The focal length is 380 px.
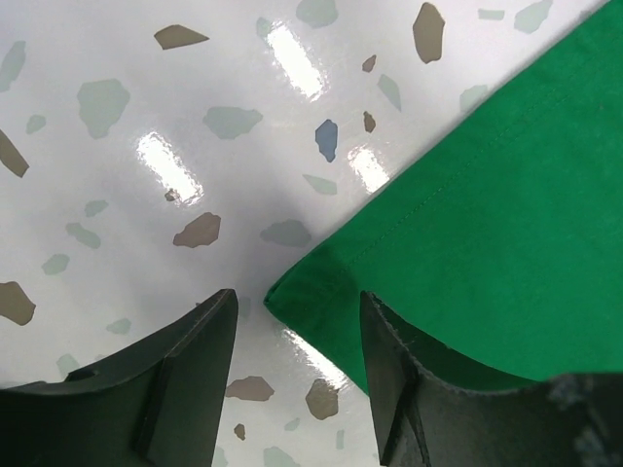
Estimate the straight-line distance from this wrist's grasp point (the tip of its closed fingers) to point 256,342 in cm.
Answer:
3.3

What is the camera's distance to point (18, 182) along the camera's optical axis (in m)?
0.142

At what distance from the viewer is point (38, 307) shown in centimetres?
15.2

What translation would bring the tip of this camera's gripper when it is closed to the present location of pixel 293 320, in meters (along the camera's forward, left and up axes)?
(0.014, 0.002, -0.012)

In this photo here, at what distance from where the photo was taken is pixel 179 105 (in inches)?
5.57

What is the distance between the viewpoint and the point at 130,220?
0.488 ft

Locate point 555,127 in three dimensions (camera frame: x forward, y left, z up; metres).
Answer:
(0.155, -0.098, 0.045)

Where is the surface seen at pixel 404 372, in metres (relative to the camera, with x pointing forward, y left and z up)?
(0.075, -0.017, -0.027)

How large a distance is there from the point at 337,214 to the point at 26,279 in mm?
127

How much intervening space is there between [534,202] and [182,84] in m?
0.151

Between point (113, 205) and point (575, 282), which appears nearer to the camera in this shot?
point (113, 205)

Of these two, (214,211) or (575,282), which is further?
(575,282)

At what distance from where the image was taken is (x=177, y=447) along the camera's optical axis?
82mm

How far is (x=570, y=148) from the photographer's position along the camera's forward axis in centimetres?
15.8

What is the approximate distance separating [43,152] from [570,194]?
213mm

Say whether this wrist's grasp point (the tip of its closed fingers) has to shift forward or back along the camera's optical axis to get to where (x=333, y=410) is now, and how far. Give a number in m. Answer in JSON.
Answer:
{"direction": "forward", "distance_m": 0.026}

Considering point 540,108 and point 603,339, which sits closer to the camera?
point 540,108

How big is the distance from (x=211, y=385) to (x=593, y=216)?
170 mm

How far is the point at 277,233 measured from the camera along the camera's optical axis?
0.155 meters

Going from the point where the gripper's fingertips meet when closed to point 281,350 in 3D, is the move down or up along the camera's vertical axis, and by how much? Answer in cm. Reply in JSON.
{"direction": "down", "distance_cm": 2.6}

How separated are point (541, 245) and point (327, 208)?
97 mm

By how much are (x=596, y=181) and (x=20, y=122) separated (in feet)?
0.757

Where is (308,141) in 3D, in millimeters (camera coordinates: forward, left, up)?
(149, 4, 37)

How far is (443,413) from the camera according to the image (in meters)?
0.053

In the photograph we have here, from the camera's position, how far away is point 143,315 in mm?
157
